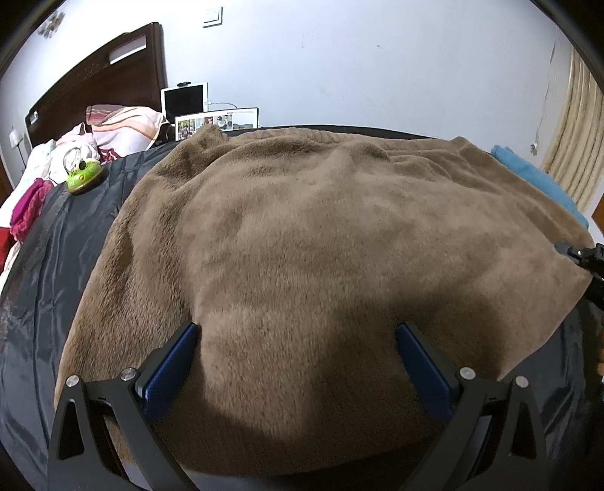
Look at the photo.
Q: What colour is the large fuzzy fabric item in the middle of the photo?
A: The large fuzzy fabric item is brown.
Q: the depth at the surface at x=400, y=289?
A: 0.108 m
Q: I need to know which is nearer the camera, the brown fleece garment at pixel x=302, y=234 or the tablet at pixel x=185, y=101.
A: The brown fleece garment
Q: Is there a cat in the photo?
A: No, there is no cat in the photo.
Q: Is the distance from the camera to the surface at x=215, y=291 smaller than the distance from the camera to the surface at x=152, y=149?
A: Yep
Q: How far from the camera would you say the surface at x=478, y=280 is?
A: 0.107 m
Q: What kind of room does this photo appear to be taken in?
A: It appears to be a bedroom, with a wooden headboard against the wall.
